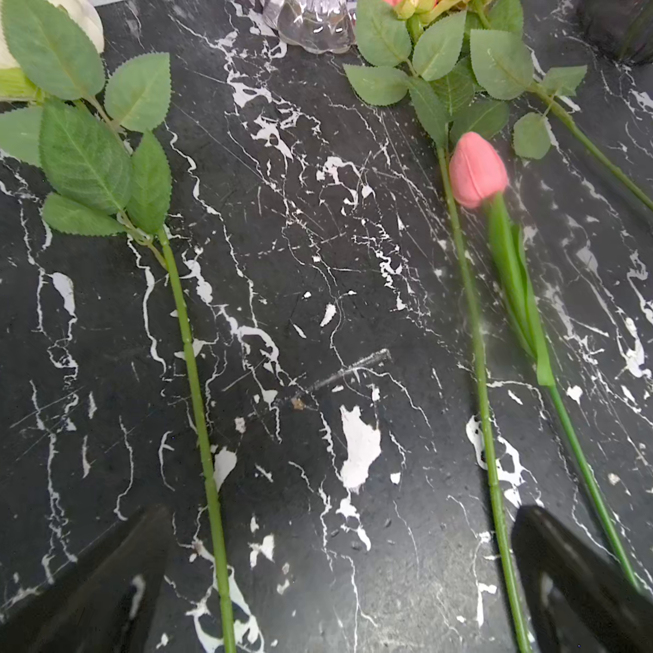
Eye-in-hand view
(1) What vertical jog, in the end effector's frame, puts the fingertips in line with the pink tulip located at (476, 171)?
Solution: up by 2.4 in
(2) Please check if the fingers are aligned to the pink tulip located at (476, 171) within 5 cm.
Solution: no
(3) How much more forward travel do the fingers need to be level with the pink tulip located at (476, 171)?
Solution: 7.6 in
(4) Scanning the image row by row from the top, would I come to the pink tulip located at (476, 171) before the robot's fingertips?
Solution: yes
